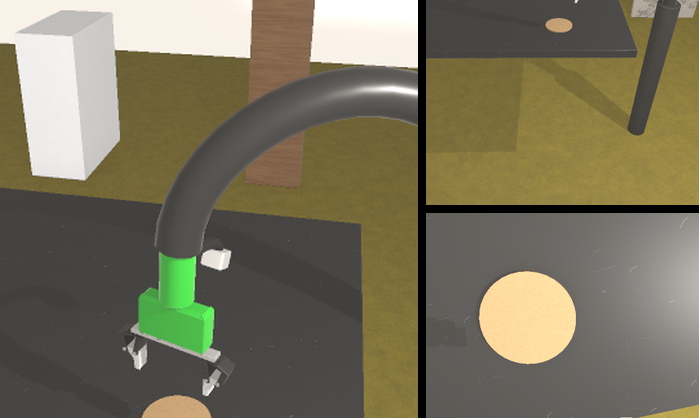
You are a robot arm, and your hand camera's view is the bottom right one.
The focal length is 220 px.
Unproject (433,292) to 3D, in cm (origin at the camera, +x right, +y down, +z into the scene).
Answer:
(-12.3, -2.1, 20.6)

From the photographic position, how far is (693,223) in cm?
20.8

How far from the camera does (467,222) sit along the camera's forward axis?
19.2cm

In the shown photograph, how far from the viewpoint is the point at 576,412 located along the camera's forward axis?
25.9cm

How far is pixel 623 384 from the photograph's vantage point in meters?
0.252

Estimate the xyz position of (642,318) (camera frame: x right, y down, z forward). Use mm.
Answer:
(76, 4, 230)

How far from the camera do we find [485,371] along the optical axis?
0.768ft

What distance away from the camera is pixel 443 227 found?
19.1 cm

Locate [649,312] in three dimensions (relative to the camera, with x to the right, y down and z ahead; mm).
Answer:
(83, -1, 229)

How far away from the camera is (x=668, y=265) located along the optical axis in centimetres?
21.7

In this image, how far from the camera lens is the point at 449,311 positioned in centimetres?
21.2

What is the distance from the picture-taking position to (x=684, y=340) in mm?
241

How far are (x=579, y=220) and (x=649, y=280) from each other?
0.084 m
